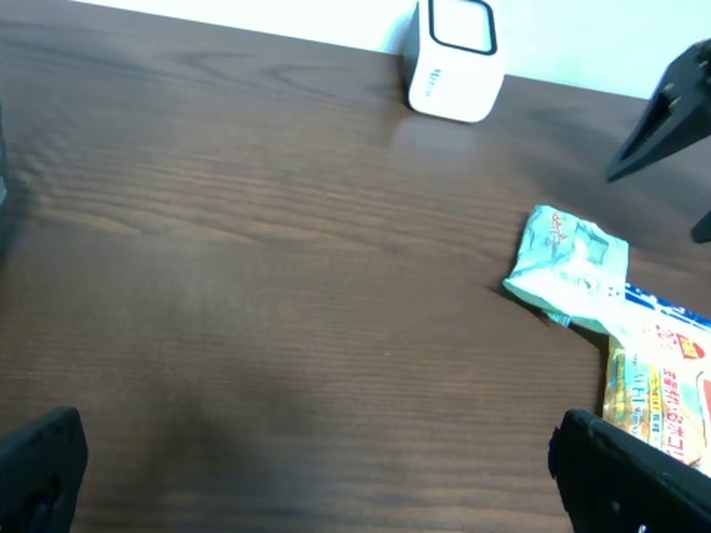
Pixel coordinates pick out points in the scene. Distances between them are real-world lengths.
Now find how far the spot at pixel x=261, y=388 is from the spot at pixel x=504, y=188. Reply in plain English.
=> The distance is about 0.300 meters.
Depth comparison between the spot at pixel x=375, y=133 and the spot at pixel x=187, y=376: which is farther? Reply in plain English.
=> The spot at pixel x=375, y=133 is further.
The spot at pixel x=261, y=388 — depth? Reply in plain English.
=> Approximately 0.245 meters.
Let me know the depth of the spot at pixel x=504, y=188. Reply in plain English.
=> About 0.444 meters from the camera.
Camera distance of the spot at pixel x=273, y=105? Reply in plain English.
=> Maybe 0.435 meters.
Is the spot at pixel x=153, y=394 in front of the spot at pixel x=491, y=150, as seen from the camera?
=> Yes
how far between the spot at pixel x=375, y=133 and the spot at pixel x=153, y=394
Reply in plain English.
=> Somewhere around 0.313 meters.
